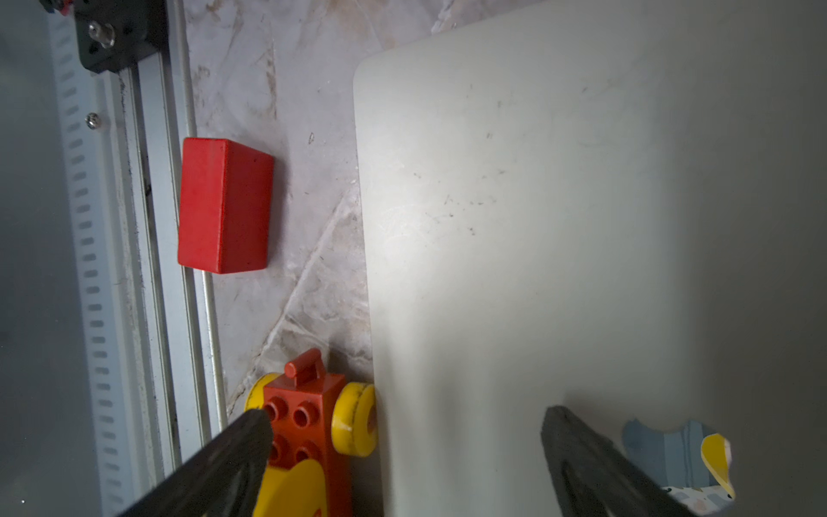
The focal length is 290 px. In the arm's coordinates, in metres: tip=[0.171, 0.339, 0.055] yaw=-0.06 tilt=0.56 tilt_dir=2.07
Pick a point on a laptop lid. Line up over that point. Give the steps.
Laptop lid: pixel (537, 224)
Where the gripper would land: (432, 382)
Error right in the picture ≈ 0.040 m
Error up in the picture ≈ 0.063 m
Picture right, in the arm's axes = (cos(yaw), sin(yaw)) = (cos(-0.06), sin(-0.06)) = (0.998, -0.060)
Picture up, in the arm's axes = (-sin(yaw), cos(yaw)) = (0.060, 0.998)
Move = error right × picture right + error up × picture up = 0.040 × (0.998, -0.060) + 0.063 × (0.060, 0.998) = (0.044, 0.060) m
Target = tip + move = (0.171, 0.339) + (0.044, 0.060) = (0.215, 0.399) m
Distance to move = √(0.044² + 0.060²) = 0.074 m
Lined up to begin with (within 0.02 m)? 0.074 ≥ 0.02, so no
